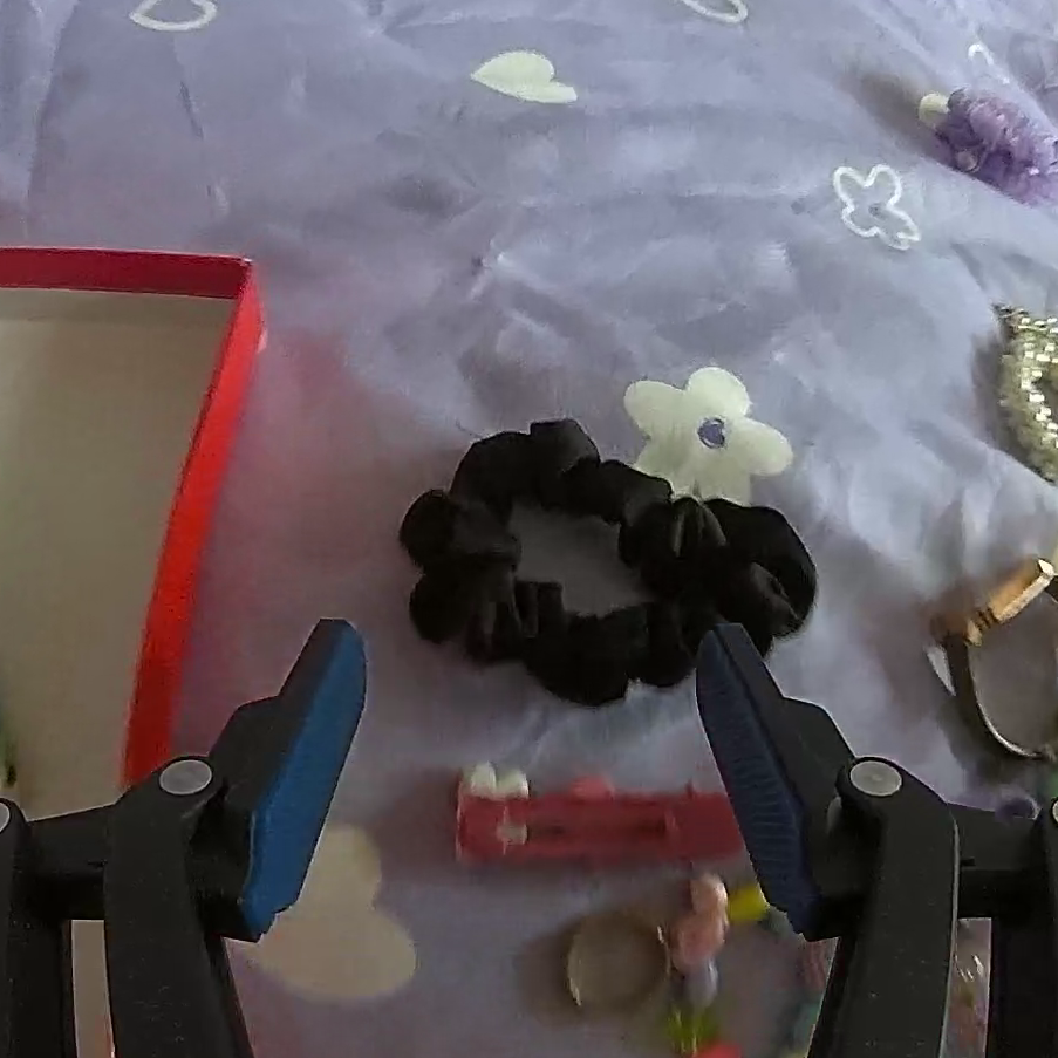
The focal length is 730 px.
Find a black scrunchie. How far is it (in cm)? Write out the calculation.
Position in the image: (710, 559)
Edges: (550, 690), (646, 475)
Size in pixels = √((646 - 550)² + (690 - 475)²) = 235 px
True size ≈ 5.0 cm
Depth = focal length × true size / size in pixels = 730 × 5.0 / 235 = 15.5 cm
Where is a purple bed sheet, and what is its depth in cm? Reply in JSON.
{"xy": [553, 25], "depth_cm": 25.8}
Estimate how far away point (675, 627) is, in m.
0.145
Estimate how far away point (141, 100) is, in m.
0.206
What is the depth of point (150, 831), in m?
0.063
